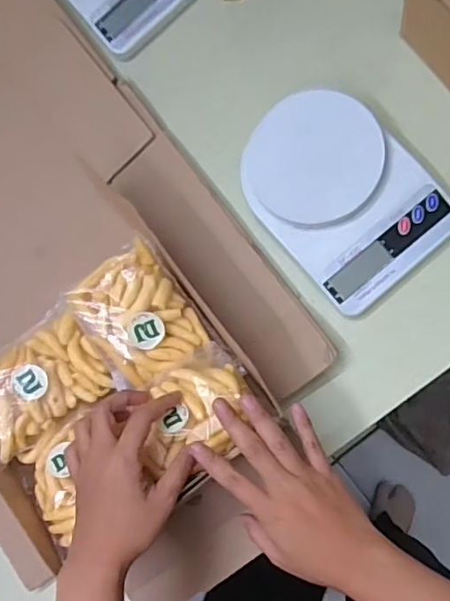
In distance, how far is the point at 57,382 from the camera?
18.29 inches

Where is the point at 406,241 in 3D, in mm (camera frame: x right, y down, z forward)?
(155, -46, 480)

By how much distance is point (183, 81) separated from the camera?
58.2 cm

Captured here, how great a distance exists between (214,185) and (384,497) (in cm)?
86.9

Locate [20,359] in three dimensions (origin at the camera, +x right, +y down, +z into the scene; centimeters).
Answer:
(-16.9, 5.3, 47.0)

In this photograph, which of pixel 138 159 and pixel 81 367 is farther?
pixel 138 159

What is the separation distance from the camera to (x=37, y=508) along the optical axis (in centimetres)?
44.7

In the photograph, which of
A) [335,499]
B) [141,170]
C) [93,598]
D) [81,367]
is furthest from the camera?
[141,170]

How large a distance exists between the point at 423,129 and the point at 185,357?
0.293 meters

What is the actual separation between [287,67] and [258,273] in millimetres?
208

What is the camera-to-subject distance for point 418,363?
1.553 ft

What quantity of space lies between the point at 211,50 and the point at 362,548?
1.570 feet

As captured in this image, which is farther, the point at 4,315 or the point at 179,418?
the point at 4,315

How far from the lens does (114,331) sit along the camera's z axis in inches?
18.16

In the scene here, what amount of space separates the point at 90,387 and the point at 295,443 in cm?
18.2

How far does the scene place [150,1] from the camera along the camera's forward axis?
0.596m

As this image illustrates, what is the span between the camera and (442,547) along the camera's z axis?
3.607 feet

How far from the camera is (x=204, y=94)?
22.72 inches

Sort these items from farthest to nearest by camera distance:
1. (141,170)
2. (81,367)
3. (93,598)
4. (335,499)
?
(141,170) > (81,367) > (335,499) > (93,598)

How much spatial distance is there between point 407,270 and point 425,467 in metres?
0.827

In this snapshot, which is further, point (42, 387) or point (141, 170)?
point (141, 170)

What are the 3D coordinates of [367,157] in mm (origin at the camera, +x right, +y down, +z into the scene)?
(120, -114, 488)

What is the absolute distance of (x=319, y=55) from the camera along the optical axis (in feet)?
1.872
